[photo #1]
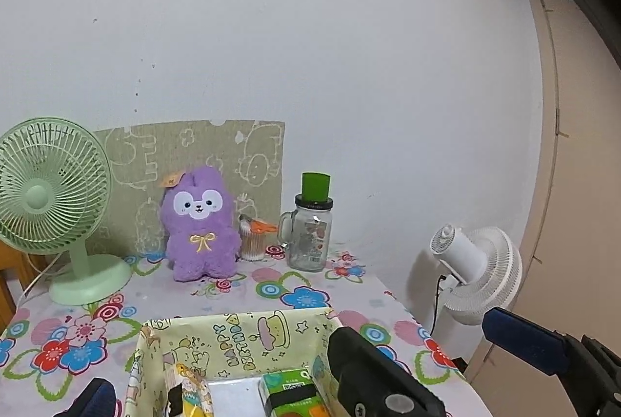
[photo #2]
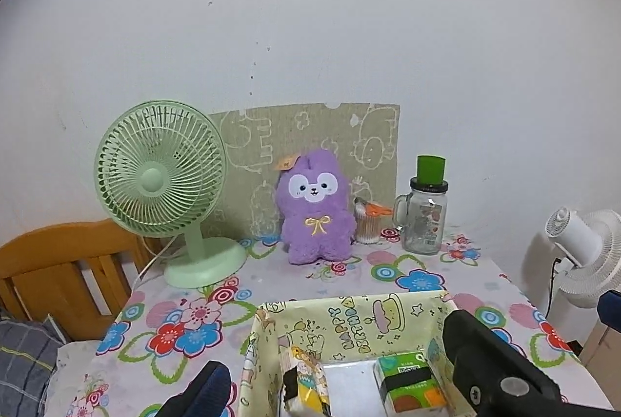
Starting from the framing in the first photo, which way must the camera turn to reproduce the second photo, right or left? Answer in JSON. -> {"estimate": "left"}
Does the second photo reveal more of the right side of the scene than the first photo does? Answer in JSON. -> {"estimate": "no"}
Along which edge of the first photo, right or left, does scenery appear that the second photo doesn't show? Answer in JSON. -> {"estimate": "right"}
